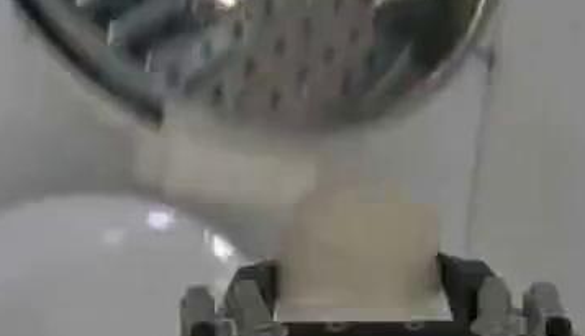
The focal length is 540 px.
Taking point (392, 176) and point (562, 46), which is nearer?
point (392, 176)

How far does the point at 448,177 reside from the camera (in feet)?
1.840

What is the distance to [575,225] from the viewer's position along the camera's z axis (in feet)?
2.018

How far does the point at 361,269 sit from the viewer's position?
0.601ft

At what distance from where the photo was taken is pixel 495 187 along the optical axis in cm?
58.0

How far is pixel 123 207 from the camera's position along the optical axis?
16.14 inches

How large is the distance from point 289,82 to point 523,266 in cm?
38.8

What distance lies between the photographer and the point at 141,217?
1.365 feet

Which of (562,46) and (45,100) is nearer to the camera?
(45,100)

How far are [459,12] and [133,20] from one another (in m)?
0.192

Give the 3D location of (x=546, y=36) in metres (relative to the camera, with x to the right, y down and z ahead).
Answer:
(0.294, -0.151, 0.588)

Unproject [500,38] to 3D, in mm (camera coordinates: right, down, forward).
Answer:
(239, -148, 589)

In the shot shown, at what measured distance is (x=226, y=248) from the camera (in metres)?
0.438

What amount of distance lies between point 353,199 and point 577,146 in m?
0.522

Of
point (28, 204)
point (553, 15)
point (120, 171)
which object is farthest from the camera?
point (553, 15)

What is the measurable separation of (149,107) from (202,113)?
0.173 feet

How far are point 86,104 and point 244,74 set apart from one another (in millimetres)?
163

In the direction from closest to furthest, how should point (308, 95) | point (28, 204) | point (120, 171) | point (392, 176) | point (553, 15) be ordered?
point (308, 95) < point (28, 204) < point (120, 171) < point (392, 176) < point (553, 15)

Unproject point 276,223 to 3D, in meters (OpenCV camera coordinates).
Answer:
(-0.013, 0.049, 0.481)

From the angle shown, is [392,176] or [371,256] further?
[392,176]

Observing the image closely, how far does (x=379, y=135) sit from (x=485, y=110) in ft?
0.480

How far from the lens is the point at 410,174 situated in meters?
0.541

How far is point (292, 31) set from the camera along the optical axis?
1.112 feet
